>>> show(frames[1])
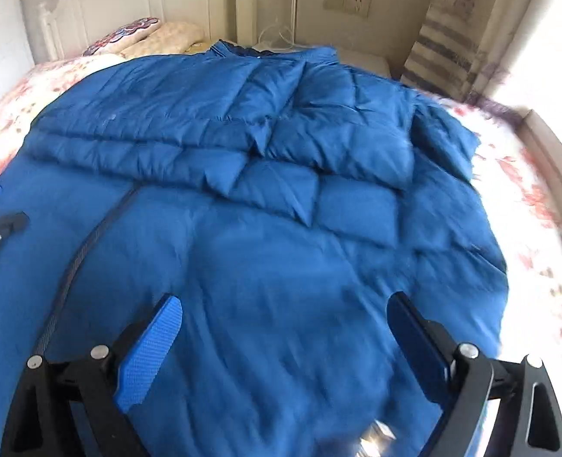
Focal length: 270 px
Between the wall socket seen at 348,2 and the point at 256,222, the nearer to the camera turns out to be the point at 256,222.
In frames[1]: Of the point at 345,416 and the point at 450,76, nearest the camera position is the point at 345,416.
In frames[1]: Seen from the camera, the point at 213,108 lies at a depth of 18 centimeters.
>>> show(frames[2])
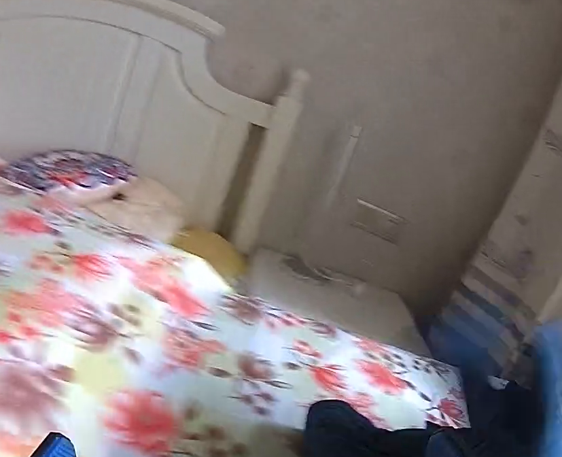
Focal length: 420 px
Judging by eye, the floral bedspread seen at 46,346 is 30 centimeters from the camera.
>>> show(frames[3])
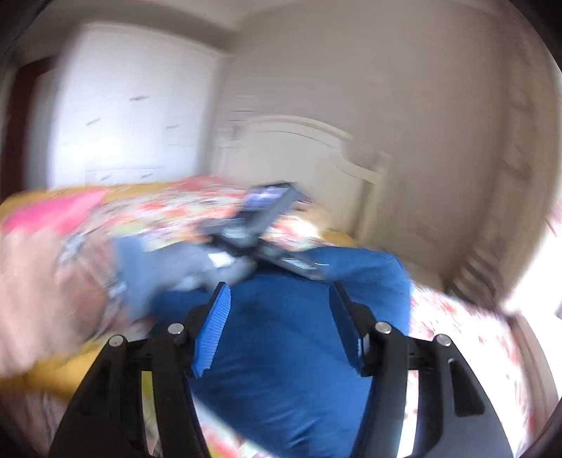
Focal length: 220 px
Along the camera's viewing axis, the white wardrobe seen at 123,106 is 127 centimeters out.
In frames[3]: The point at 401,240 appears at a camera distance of 109 centimeters.
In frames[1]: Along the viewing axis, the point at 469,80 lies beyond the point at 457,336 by 31 centimeters.
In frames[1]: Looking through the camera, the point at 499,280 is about 13 centimeters away.
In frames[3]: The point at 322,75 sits 124 centimeters from the camera.
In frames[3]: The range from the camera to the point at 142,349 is 6 centimeters.
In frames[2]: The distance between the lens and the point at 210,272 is 61 centimeters.
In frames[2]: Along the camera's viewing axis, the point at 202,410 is 36 centimeters out.
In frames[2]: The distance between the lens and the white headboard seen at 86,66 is 113 centimeters.
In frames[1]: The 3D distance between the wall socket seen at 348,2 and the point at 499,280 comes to 100 centimeters.
